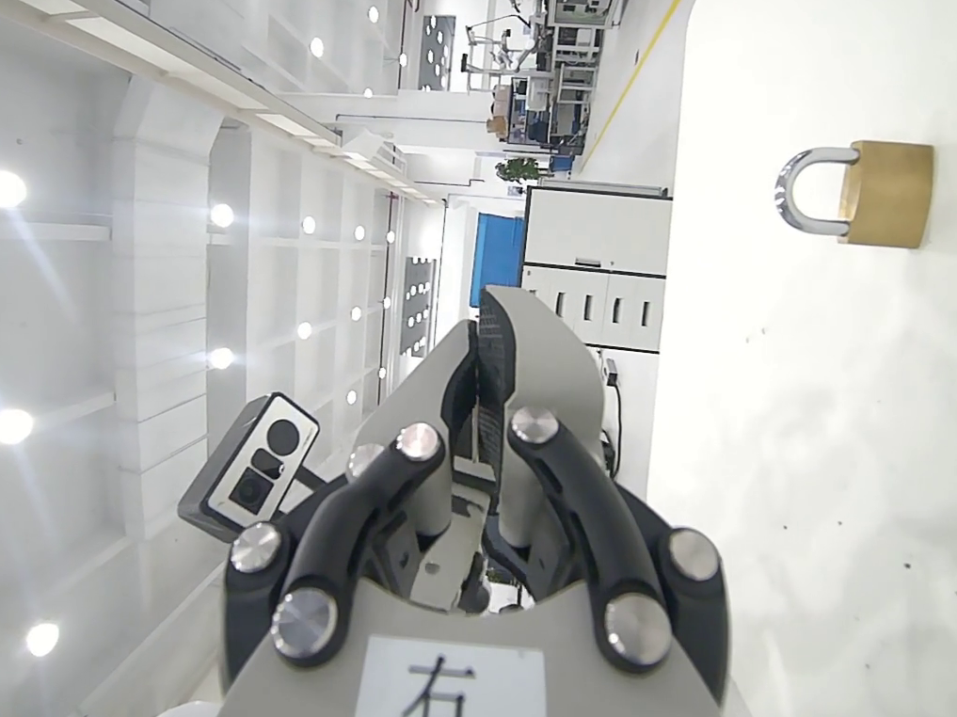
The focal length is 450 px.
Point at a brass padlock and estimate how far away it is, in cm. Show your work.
Pixel: (876, 194)
Endpoints: (774, 186), (931, 197)
Size in pixels = sqrt((931 - 774)**2 + (197 - 186)**2) = 157 px
Physical size ~ 6.4 cm
Distance = focal length * physical size / size in pixels = 450 * 6.4 / 157 = 18.3 cm
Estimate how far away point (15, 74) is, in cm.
239.4
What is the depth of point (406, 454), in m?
0.088
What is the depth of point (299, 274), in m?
4.883
